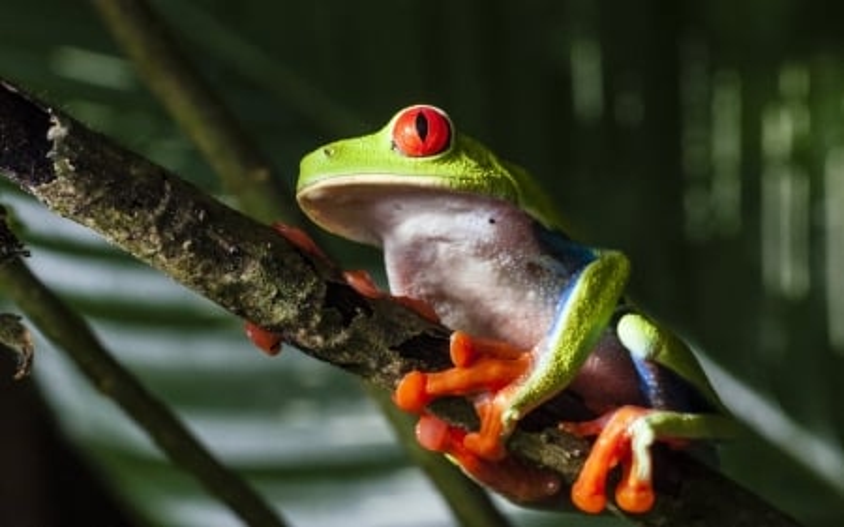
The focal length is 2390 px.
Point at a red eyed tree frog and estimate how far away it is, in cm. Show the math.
Position in the image: (509, 308)
Endpoints: (351, 139), (651, 503)
Apparent span = √((651 - 351)² + (503 - 139)²) = 472 px
Actual span ≈ 4.1 cm
Distance = focal length · actual span / apparent span = 2390 · 4.1 / 472 = 20.8 cm
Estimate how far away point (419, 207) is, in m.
0.210
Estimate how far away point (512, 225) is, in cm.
21.2
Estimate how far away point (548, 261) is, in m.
0.213
